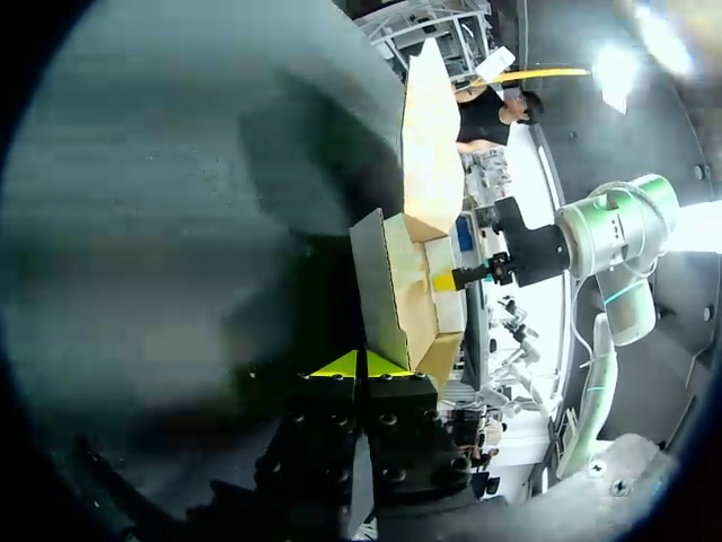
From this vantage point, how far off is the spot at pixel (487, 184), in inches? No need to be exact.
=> 164 in
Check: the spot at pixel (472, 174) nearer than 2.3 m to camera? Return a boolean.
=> False
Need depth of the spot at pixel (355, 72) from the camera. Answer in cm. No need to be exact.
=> 22 cm
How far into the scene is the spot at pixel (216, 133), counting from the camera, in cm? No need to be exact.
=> 8 cm
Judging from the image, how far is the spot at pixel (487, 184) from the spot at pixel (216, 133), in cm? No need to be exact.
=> 510 cm
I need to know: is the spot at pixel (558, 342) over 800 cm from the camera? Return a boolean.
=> False
